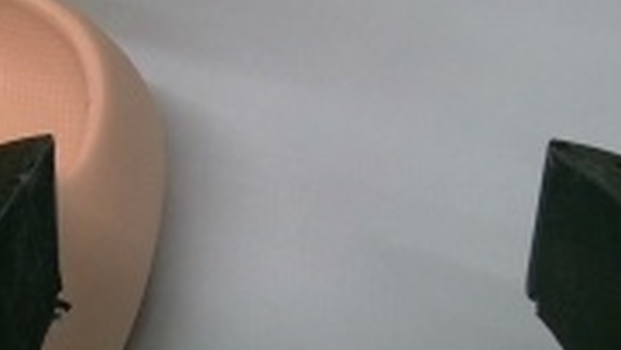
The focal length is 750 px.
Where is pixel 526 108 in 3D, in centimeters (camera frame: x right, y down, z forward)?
(5.3, -1.7, 19.2)

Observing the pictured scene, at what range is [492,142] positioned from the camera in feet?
0.61

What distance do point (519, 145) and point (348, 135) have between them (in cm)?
4.0

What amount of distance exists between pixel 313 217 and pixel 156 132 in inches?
1.60

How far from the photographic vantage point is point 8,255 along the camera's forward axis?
78mm

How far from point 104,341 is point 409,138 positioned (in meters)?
0.09

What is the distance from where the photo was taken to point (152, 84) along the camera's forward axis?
0.20m

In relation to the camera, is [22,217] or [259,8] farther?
[259,8]

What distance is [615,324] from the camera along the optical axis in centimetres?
8.8

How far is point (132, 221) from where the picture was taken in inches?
5.58

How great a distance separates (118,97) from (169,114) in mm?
45

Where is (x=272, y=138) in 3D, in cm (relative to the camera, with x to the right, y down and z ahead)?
(-1.0, -0.9, 18.8)

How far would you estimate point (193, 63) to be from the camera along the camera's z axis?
0.681 ft

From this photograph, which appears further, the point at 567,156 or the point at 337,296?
the point at 337,296

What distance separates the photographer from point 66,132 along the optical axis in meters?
0.16

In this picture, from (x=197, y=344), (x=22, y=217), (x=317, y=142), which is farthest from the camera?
(x=317, y=142)

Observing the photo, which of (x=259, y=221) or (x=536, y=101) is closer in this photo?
(x=259, y=221)

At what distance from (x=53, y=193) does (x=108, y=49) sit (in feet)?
0.23

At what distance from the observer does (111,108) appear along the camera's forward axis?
0.15 metres

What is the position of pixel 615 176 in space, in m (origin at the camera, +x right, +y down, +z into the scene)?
(0.035, 0.000, 0.091)

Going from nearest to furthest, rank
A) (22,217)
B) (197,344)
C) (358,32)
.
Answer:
(22,217)
(197,344)
(358,32)

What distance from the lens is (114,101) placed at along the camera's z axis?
0.15 m
